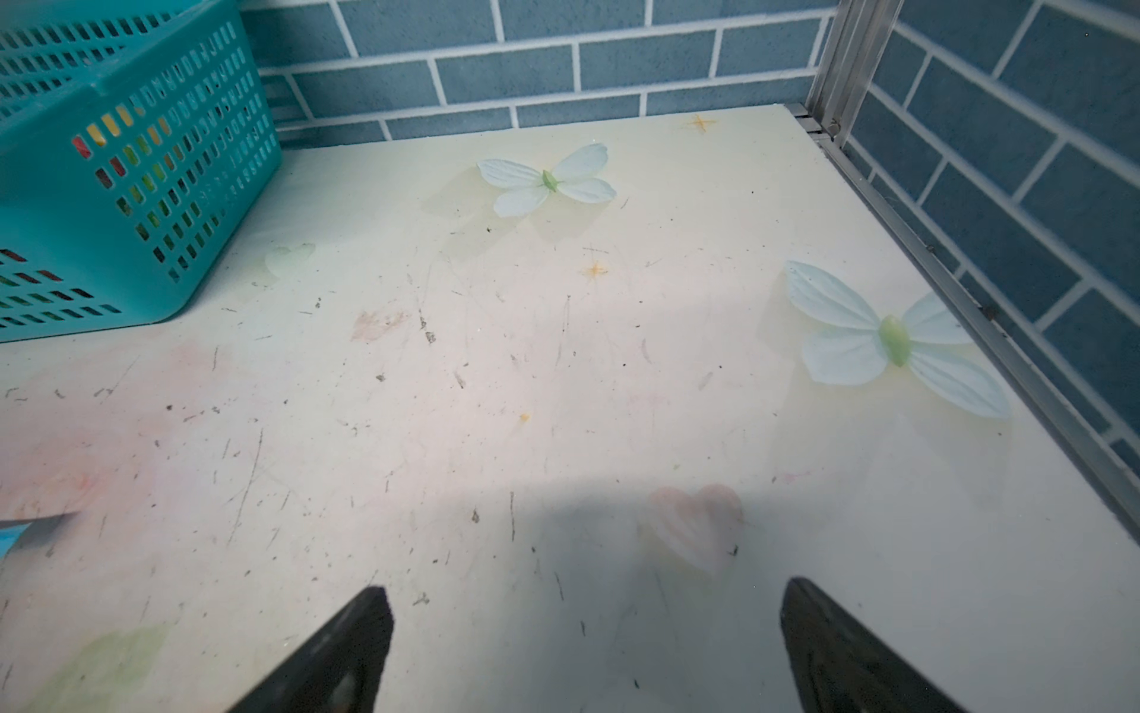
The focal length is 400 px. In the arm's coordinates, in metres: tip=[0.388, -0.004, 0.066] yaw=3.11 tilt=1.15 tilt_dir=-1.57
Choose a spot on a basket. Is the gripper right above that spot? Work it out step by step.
Basket: pixel (140, 154)
Spot straight below the gripper: (587, 640)
Error right in the image ≈ -0.225 m
Error up in the image ≈ 0.199 m
Image right, in the arm's axes = (cos(yaw), sin(yaw)) = (cos(3.11), sin(3.11)) = (-1.000, 0.032)
Image up, in the arm's axes = (-sin(yaw), cos(yaw)) = (-0.032, -1.000)
Move = error right * image right + error up * image up = -0.225 * (-1.000, 0.032) + 0.199 * (-0.032, -1.000) = (0.219, -0.206) m
New position = tip + move = (0.388, -0.004) + (0.219, -0.206) = (0.607, -0.210) m
Length of the move = sqrt(0.219^2 + (-0.206)^2) = 0.301 m
Lined up (within 0.02 m)? 0.301 >= 0.02, so no
